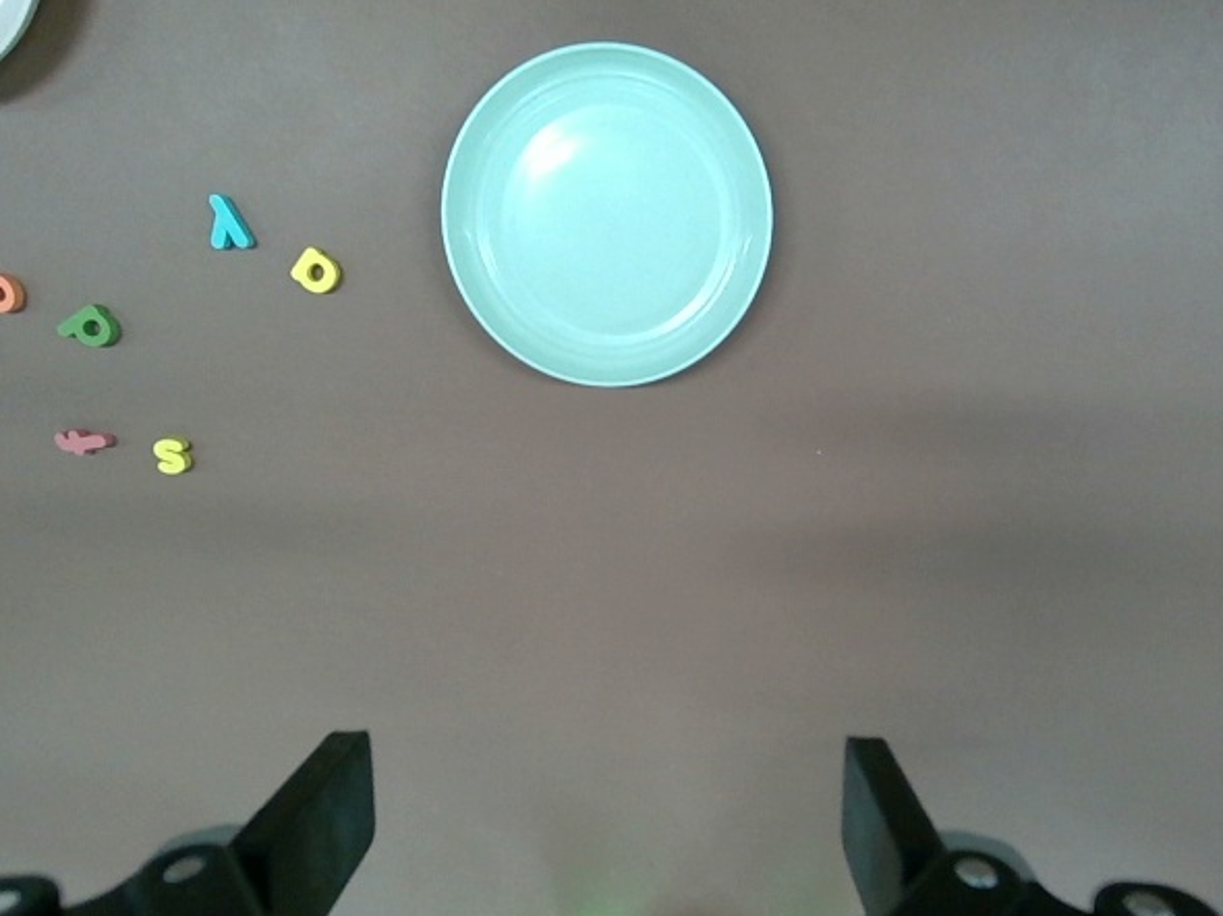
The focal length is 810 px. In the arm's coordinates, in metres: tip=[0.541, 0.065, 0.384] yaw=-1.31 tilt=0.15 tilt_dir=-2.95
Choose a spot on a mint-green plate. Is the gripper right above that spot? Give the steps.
Mint-green plate: pixel (608, 216)
Going straight down, the gripper lands at: (651, 400)
Gap right in the picture ≈ -0.024 m
Gap up in the picture ≈ 0.119 m
Picture right, in the arm's axes = (cos(yaw), sin(yaw)) = (cos(-1.31), sin(-1.31)) = (0.258, -0.966)
Picture up, in the arm's axes = (-sin(yaw), cos(yaw)) = (0.966, 0.258)
Move = gap right · picture right + gap up · picture up = -0.024 · (0.258, -0.966) + 0.119 · (0.966, 0.258) = (0.109, 0.054) m
Target = tip + move = (0.541, 0.065) + (0.109, 0.054) = (0.650, 0.119) m
Distance to move = √(0.109² + 0.054²) = 0.122 m
Lined up (within 0.02 m)? 0.122 ≥ 0.02, so no
